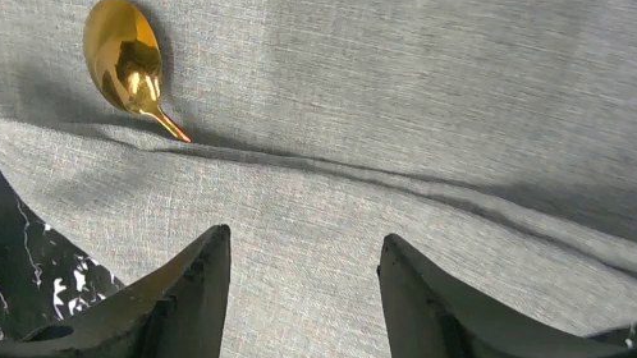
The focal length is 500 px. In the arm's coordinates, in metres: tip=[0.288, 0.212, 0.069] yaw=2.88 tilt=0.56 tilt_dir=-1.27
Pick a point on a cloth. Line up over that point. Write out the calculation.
Cloth: at (449, 58)
Where the gripper would land: (348, 171)
Offset right in the picture ≈ 0.035 m
Offset up in the picture ≈ 0.047 m
Picture right, in the arm's axes = (cos(yaw), sin(yaw)) = (cos(2.88), sin(2.88)) = (-0.966, 0.259)
Picture up, in the arm's axes = (-sin(yaw), cos(yaw)) = (-0.259, -0.966)
Move = offset right * picture right + offset up * picture up = 0.035 * (-0.966, 0.259) + 0.047 * (-0.259, -0.966) = (-0.046, -0.036) m
Target = tip + move = (0.288, 0.212) + (-0.046, -0.036) = (0.242, 0.176) m
Distance to move = sqrt((-0.046)^2 + (-0.036)^2) = 0.058 m
Lined up before moving (within 0.02 m)? 0.058 >= 0.02, so no
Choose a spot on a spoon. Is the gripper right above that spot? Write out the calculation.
Spoon: at (123, 55)
Where the gripper would land: (348, 171)
Offset right in the picture ≈ -0.087 m
Offset up in the picture ≈ 0.045 m
Picture right, in the arm's axes = (cos(yaw), sin(yaw)) = (cos(2.88), sin(2.88)) = (-0.966, 0.259)
Picture up, in the arm's axes = (-sin(yaw), cos(yaw)) = (-0.259, -0.966)
Move = offset right * picture right + offset up * picture up = -0.087 * (-0.966, 0.259) + 0.045 * (-0.259, -0.966) = (0.072, -0.066) m
Target = tip + move = (0.288, 0.212) + (0.072, -0.066) = (0.360, 0.146) m
Distance to move = sqrt(0.072^2 + (-0.066)^2) = 0.098 m
Lined up (within 0.02 m)? 0.098 >= 0.02, so no
